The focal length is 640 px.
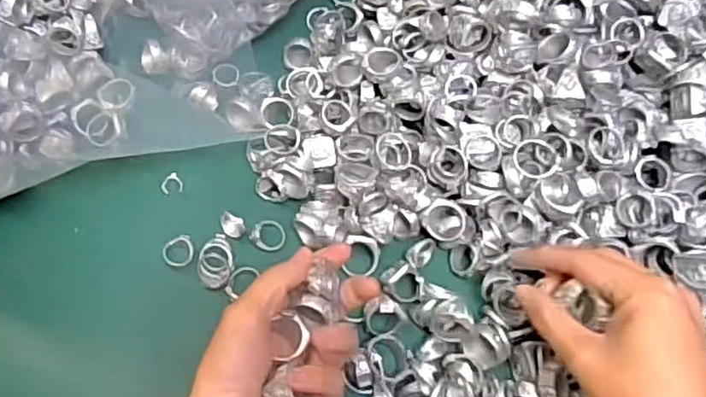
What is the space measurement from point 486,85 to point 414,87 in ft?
0.178

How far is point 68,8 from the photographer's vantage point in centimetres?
43.1

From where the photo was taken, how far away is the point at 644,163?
0.454 m

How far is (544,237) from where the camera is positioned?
434mm

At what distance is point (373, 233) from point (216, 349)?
147 mm

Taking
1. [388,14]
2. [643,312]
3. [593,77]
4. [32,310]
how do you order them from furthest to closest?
[388,14], [593,77], [32,310], [643,312]

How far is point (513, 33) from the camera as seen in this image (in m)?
0.454

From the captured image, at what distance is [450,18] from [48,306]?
347mm

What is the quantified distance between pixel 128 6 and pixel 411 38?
0.226 meters

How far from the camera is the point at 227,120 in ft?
1.516

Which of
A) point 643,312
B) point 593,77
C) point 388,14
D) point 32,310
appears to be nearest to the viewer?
point 643,312

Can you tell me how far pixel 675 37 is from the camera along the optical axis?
1.494 feet

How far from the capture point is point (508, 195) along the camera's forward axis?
42.9 centimetres

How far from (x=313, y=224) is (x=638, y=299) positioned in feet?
0.602

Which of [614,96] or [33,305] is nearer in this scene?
[33,305]

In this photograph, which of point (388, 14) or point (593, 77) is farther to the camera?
point (388, 14)

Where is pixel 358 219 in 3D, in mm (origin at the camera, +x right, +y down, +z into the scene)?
(1, 12, 434)

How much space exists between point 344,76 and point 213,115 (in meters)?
0.101

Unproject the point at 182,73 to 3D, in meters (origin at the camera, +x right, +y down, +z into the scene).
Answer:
(-0.132, -0.096, 0.470)

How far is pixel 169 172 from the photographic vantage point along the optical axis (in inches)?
17.56

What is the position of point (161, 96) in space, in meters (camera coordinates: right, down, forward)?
(-0.146, -0.078, 0.462)

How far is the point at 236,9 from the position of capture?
0.461 meters

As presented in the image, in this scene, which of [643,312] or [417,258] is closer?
[643,312]
